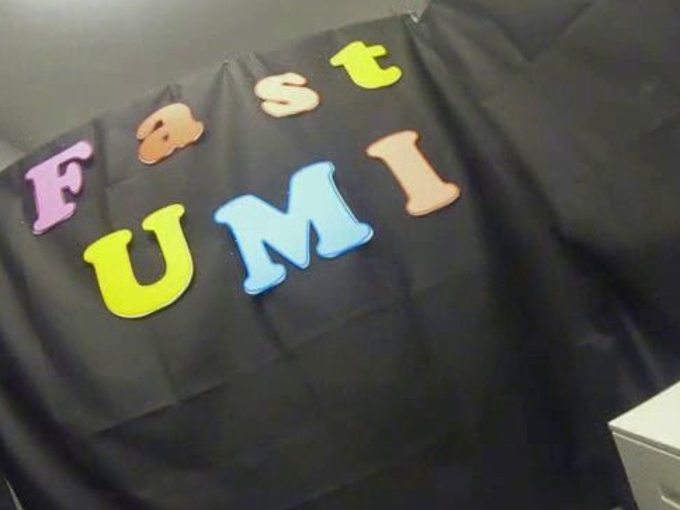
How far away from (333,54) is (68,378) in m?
1.393

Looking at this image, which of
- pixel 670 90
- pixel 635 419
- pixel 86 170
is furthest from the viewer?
pixel 86 170

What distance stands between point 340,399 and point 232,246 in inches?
20.62

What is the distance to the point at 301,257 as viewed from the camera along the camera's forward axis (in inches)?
46.04

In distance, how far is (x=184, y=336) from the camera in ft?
3.565

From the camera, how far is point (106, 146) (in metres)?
1.301

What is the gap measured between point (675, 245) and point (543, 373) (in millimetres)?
527

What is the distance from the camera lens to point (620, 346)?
1.002m

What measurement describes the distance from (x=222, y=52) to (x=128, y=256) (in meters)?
1.369

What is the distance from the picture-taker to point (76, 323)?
1082 mm

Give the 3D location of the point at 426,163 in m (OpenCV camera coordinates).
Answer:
(0.240, -0.306, 1.282)

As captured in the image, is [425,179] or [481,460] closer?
[481,460]

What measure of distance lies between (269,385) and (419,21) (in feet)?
4.843

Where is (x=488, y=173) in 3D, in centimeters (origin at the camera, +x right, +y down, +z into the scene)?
(40.3, -27.2, 122.1)

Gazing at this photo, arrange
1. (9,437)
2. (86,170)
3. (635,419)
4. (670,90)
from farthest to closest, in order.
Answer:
(86,170), (9,437), (670,90), (635,419)

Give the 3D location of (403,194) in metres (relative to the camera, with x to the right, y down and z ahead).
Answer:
(0.171, -0.193, 1.244)

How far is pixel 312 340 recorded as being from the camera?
3.591 ft

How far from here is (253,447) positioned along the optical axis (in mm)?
996

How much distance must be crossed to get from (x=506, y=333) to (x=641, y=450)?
0.773 meters

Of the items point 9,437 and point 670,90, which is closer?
point 670,90

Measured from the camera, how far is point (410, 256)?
1.182m

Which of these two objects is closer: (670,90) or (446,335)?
(670,90)

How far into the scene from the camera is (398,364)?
1.081 m
